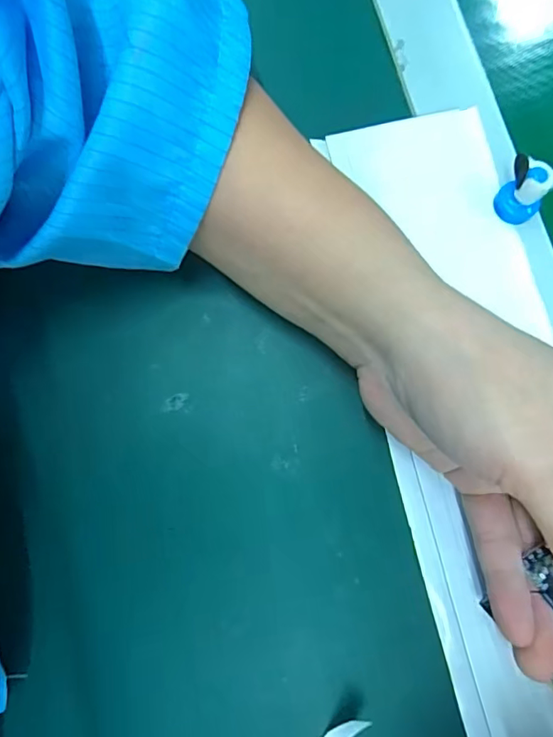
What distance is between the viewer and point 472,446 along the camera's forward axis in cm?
14.5

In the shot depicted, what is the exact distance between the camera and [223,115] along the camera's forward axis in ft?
0.558

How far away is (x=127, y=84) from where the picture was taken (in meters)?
0.159

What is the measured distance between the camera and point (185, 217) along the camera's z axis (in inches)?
7.23

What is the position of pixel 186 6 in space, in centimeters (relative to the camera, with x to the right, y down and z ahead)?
(-2.9, -11.6, 16.4)

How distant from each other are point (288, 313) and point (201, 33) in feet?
0.322

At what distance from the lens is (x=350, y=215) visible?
0.172m

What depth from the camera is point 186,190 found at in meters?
0.177

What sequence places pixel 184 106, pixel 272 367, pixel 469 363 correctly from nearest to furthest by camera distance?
pixel 469 363 < pixel 184 106 < pixel 272 367

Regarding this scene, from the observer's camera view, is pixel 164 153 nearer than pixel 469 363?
No

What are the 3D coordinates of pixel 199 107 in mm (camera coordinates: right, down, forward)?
(-25, -86, 168)

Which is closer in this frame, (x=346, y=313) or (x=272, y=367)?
(x=346, y=313)

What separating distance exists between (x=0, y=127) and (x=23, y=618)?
0.175 meters

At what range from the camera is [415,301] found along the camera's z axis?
157 millimetres

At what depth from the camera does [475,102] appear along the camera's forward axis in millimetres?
232

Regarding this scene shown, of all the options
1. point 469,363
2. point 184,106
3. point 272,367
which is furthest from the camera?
point 272,367

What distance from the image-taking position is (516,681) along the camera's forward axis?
0.183m

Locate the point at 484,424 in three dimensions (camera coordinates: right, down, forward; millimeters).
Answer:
(60, 16, 142)

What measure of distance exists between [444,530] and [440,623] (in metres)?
0.035

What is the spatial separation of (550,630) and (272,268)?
154mm

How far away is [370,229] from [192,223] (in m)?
0.065
